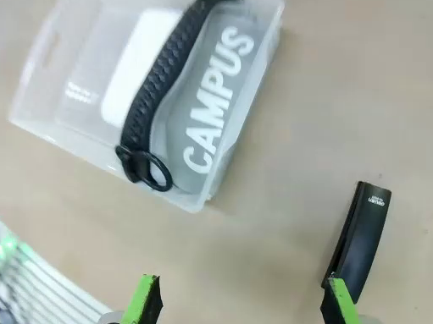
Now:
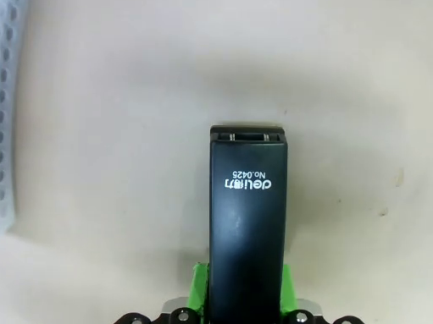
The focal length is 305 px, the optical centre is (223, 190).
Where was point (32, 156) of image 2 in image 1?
[245, 160]
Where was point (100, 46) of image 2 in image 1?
[303, 115]
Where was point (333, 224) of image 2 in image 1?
[399, 233]
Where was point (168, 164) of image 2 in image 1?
[324, 183]
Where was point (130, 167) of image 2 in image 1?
[304, 180]
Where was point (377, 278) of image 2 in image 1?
[419, 274]
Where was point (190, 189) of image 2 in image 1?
[332, 198]
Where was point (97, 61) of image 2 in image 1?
[299, 122]
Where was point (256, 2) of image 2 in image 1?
[380, 113]
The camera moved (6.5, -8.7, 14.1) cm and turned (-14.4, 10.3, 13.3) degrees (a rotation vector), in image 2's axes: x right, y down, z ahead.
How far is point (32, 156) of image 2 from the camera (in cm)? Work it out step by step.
Same point in image 1: (245, 160)
Lens distortion: too large to triangulate
Estimated depth ≈ 15.9 cm
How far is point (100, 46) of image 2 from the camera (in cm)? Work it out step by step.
Same point in image 1: (303, 115)
Lens distortion: too large to triangulate
Estimated depth ≈ 13.8 cm
